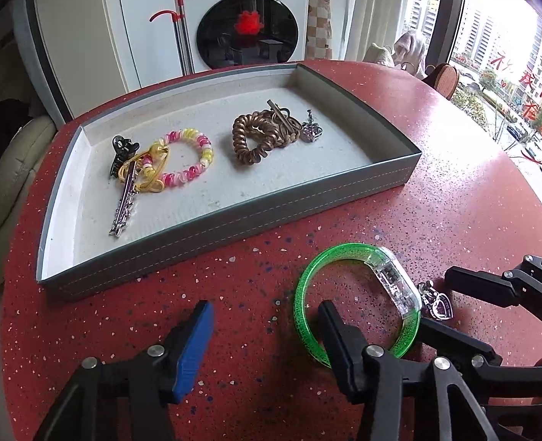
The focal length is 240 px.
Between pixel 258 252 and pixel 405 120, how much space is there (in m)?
0.269

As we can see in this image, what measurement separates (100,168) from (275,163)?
0.177 m

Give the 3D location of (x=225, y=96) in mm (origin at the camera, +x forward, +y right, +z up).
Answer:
(262, -55, 156)

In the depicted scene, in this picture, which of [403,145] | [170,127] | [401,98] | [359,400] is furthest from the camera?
[401,98]

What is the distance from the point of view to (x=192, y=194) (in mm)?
165

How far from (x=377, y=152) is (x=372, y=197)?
0.057 meters

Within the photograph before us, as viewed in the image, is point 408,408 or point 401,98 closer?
point 408,408

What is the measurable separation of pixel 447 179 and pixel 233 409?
0.268 meters

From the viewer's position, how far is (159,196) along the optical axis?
16.4cm

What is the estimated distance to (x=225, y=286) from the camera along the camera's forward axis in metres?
0.130

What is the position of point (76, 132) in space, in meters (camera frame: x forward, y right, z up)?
(0.186, -0.216, 0.107)

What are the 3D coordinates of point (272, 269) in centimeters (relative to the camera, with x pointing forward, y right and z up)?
(13.6, 0.1, -2.8)

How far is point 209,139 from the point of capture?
8.06 inches

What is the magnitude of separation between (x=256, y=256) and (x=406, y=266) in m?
0.100

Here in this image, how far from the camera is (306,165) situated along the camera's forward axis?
0.184 meters

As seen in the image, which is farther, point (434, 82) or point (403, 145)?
point (434, 82)

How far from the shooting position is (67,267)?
0.406 ft

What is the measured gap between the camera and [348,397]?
2.38 inches

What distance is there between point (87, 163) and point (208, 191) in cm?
16.8

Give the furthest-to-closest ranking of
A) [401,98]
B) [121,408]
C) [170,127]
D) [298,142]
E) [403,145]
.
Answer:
1. [401,98]
2. [170,127]
3. [298,142]
4. [403,145]
5. [121,408]

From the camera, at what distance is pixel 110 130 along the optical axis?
0.221m

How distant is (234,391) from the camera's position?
0.313 feet

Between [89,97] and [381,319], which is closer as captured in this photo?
[381,319]
